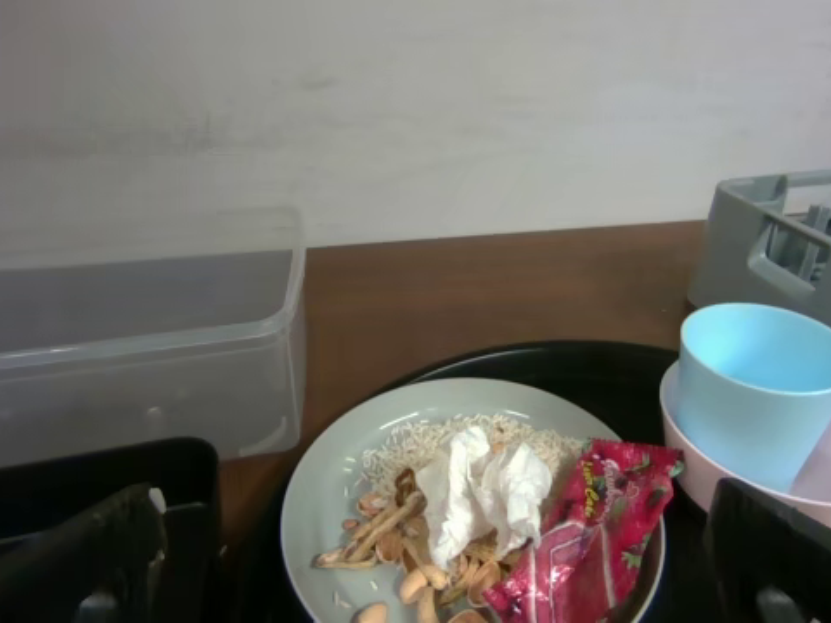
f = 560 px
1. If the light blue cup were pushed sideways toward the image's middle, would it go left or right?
Left
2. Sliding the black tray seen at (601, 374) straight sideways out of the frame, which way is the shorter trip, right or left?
Right
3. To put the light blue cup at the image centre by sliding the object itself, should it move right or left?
Left
